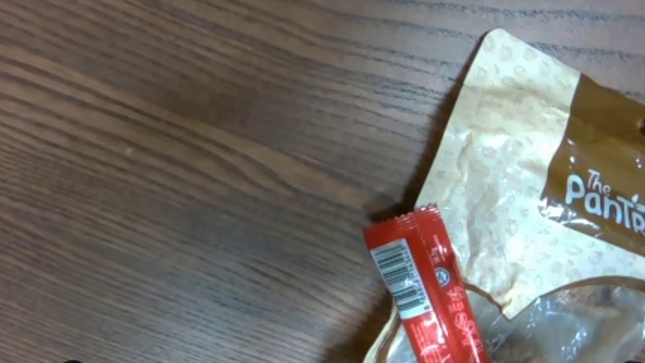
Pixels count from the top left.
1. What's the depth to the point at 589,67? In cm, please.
19.8cm from the camera.
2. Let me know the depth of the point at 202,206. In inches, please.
It's 8.6in away.
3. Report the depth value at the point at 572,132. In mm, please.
Roughly 189mm from the viewpoint.
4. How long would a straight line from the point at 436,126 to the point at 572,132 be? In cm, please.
5.4cm
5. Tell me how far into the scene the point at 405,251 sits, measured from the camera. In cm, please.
Depth: 19.9cm.
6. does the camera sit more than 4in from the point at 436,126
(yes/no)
yes
